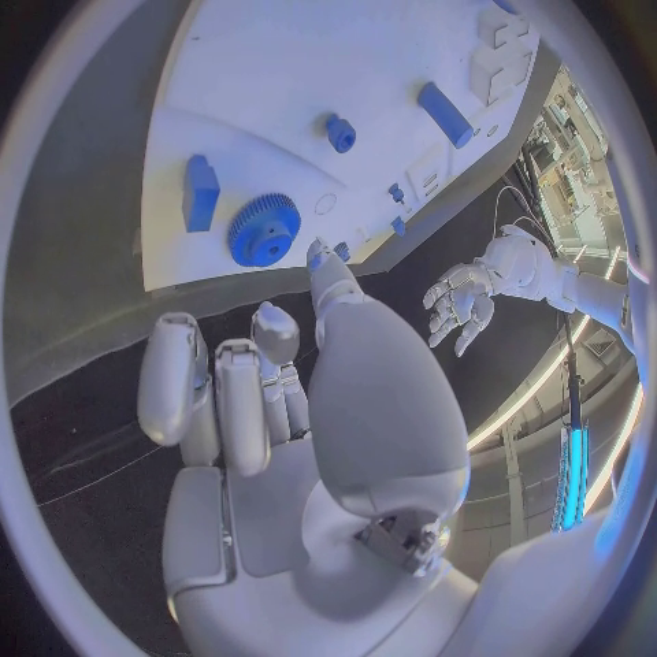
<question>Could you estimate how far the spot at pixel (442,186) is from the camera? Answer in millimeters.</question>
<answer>Approx. 250 millimeters</answer>
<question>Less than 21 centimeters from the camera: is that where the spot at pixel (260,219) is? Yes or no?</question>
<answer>Yes</answer>
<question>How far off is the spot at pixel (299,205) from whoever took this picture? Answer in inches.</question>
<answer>Approx. 5.8 inches</answer>
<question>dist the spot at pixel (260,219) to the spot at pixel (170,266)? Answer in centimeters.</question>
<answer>Approx. 7.8 centimeters</answer>
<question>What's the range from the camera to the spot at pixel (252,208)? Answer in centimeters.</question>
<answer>Approx. 11.3 centimeters</answer>
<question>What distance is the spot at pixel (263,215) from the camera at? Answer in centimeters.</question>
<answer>Approx. 11.6 centimeters</answer>
